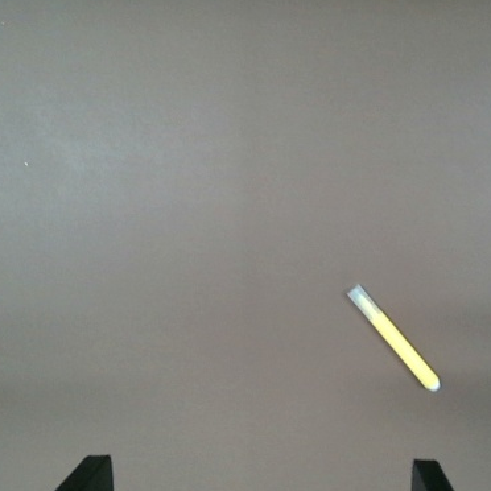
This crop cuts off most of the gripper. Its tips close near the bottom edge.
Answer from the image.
In image terms, is the yellow pen at column 393, row 339 left of the end effector?
Answer:
no
Tool tip moves 20 centimeters along its heading. Still short of the yellow pen at column 393, row 339 afterwards?
Answer:
yes
